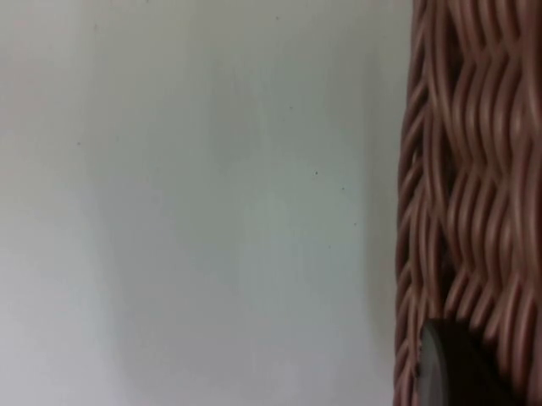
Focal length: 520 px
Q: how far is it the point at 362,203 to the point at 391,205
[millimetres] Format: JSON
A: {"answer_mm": 15}
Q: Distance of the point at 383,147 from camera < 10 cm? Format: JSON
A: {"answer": false}
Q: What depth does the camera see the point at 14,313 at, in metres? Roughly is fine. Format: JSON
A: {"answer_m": 0.20}
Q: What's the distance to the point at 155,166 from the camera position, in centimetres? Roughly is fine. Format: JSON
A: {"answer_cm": 21}
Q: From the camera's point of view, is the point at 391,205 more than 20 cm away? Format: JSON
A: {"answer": true}
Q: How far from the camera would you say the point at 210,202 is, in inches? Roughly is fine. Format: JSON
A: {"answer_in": 9}
